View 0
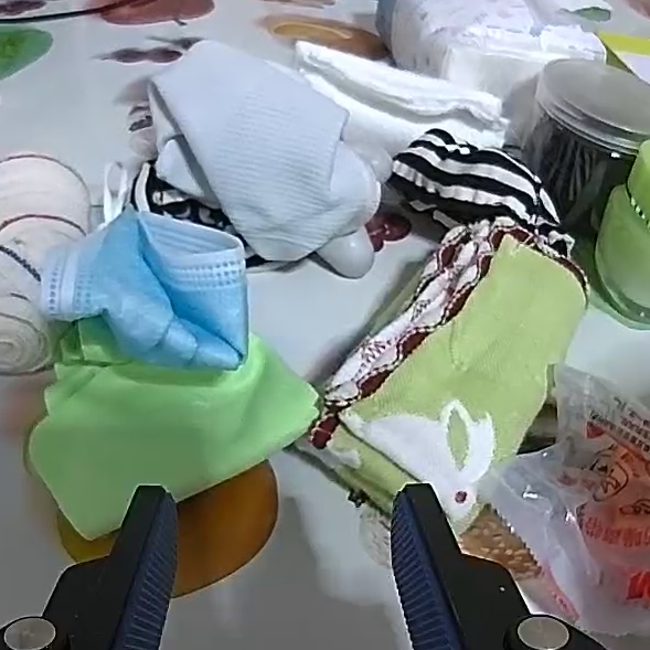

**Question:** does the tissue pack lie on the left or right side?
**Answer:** right

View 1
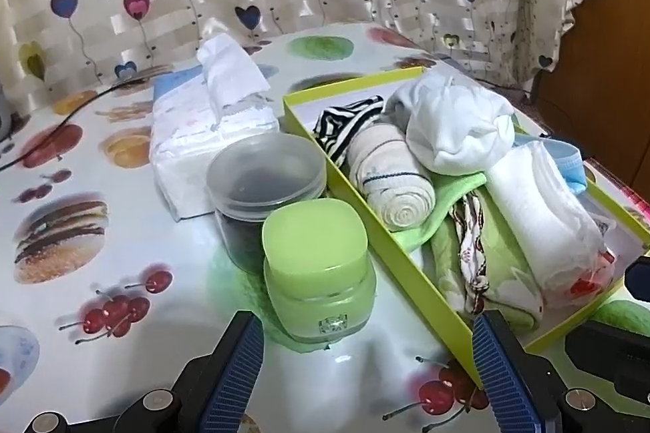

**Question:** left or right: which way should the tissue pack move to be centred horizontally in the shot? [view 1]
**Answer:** right

